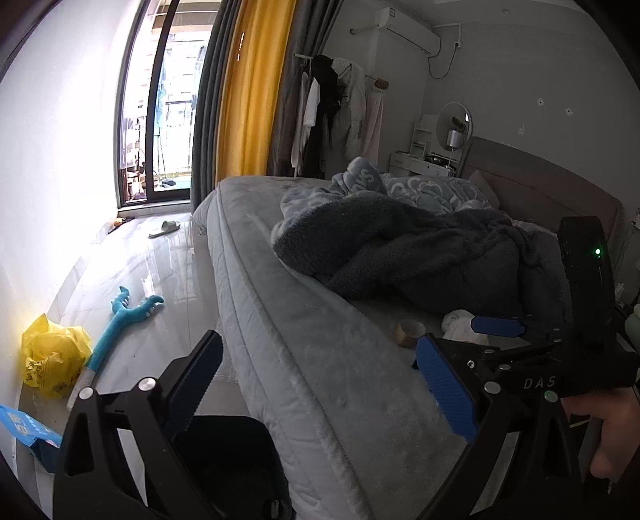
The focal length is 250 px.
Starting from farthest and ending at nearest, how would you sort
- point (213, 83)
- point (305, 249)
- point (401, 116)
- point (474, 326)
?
point (401, 116)
point (213, 83)
point (305, 249)
point (474, 326)

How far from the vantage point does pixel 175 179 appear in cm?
186.7

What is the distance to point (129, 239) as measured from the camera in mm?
1324

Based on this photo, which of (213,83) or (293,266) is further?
(213,83)

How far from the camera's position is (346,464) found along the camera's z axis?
17.5 cm

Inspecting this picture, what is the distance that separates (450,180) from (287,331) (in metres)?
1.628

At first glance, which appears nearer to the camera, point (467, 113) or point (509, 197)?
point (509, 197)

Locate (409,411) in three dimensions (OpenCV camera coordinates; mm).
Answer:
(100, 160, 221)

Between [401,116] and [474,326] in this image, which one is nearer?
[474,326]

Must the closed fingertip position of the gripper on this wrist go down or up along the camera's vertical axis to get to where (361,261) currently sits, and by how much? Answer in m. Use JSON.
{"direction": "up", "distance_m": 0.040}

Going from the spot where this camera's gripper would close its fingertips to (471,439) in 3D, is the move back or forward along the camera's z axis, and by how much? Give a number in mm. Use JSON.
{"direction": "back", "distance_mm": 81}

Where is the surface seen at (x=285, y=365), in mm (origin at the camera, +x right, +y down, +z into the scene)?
(-40, 124, 284)

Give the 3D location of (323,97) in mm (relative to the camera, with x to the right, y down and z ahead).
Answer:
(40, -1224, 1502)

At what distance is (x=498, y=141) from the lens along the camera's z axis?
5.191ft

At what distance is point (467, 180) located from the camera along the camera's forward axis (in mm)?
1466

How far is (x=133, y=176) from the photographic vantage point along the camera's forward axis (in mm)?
1669

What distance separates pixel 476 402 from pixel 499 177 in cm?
220.9

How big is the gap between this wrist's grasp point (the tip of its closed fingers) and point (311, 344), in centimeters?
19.0

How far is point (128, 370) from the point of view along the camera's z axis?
1.929 ft

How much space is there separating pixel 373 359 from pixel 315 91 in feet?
5.873

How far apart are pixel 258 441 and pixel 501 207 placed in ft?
6.866

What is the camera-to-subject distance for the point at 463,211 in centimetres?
57.7

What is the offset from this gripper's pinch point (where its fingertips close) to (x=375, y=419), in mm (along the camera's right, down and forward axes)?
(60, 126, 85)

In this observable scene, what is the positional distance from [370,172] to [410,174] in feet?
5.814

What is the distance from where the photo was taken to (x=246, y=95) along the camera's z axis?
1.440m

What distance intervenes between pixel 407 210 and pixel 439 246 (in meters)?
0.094

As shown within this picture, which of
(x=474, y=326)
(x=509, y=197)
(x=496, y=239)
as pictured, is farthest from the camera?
(x=509, y=197)
